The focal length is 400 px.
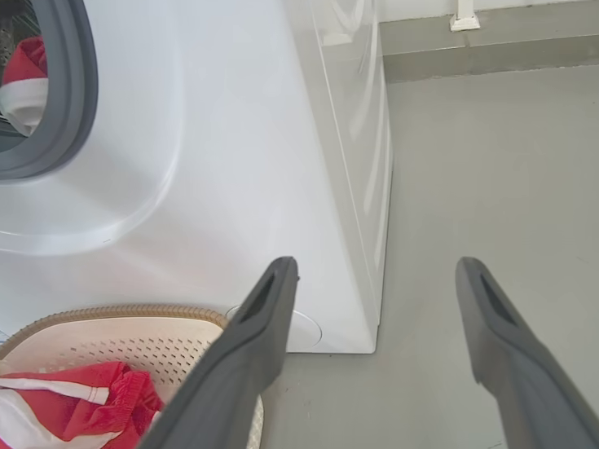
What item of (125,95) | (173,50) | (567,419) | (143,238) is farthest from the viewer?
(143,238)

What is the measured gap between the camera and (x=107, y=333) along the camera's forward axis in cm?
50.1

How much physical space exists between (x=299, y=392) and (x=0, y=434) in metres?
0.303

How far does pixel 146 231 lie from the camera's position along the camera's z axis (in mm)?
387

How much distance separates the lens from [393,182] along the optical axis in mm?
751

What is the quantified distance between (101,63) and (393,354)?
1.402ft

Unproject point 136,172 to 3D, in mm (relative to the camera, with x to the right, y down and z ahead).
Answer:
(-135, -43, 359)

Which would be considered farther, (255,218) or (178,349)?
(178,349)

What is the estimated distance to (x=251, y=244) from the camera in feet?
1.213

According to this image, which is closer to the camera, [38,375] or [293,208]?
[293,208]

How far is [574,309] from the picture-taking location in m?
0.471

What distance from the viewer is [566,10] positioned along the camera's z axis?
0.987 metres

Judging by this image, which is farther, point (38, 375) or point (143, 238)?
point (38, 375)

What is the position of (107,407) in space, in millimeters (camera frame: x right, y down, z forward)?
(-208, 201, 464)

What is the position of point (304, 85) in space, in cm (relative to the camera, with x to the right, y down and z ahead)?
(0.3, -8.7, 25.5)

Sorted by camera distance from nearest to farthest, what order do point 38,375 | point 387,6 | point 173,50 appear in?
point 173,50, point 38,375, point 387,6

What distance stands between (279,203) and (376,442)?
0.982ft

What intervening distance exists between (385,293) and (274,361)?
502 millimetres

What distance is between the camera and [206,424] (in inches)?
2.56

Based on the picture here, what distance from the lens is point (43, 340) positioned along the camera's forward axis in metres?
0.500

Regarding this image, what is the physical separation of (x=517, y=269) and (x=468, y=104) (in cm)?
49.4

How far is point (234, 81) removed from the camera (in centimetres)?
26.1

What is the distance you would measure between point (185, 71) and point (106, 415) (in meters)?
0.386
